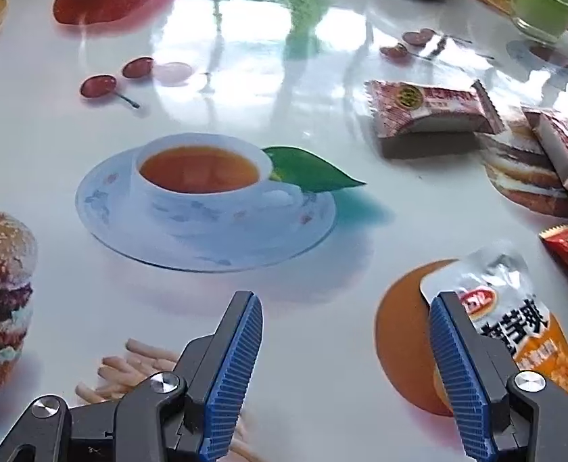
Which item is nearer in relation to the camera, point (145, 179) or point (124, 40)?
point (145, 179)

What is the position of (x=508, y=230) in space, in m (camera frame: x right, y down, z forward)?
(0.104, 0.001, 0.175)

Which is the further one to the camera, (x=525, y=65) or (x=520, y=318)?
(x=525, y=65)

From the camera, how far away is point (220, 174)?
17.6cm

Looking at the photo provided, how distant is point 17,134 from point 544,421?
23.3 cm

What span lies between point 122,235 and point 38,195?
0.158 ft

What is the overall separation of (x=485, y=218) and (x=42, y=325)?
19.4cm

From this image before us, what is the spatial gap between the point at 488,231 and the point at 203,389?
0.483 ft

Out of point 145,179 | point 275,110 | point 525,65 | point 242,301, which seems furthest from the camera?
point 525,65

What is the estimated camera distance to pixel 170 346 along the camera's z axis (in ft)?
0.460

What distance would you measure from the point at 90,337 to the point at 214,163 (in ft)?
0.295

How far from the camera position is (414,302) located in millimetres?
155

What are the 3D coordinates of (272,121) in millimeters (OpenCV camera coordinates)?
(-6, -52, 194)

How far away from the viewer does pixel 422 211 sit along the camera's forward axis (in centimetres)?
17.6

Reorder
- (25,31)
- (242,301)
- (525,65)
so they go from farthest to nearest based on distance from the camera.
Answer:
(525,65) → (25,31) → (242,301)

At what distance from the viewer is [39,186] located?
0.165 meters

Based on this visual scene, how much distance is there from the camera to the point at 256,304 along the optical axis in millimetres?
116

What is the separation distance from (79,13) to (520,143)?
292mm

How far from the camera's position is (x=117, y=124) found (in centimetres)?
18.5

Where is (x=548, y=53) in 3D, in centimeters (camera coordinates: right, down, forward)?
(21.1, -14.2, 26.3)

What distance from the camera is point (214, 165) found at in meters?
0.178

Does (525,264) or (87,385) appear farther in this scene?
(525,264)

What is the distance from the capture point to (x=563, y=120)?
0.194 m
